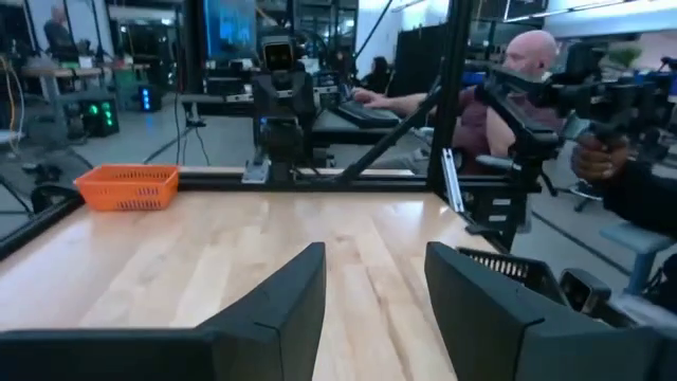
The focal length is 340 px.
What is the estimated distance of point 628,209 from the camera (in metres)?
0.769

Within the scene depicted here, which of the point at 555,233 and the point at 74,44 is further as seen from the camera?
the point at 74,44

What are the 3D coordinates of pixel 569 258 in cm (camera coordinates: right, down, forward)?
(148.0, 41.9, 220.0)

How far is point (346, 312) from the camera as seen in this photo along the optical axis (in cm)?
40.0

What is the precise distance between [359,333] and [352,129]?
2.902ft

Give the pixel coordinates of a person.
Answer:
(498,125)

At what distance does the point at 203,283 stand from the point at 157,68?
18.542 ft

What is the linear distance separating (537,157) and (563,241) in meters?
2.008

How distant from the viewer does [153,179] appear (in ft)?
2.329

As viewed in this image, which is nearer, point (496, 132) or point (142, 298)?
point (142, 298)

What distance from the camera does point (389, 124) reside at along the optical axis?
1174 millimetres

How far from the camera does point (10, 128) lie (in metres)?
3.559

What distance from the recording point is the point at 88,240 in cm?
51.3

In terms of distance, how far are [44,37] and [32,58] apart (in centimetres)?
32.8

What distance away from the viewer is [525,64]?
1.459m

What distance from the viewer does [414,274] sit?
48.2cm

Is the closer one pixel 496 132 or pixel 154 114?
pixel 496 132

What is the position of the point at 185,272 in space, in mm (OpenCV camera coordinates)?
(-207, 104, 454)
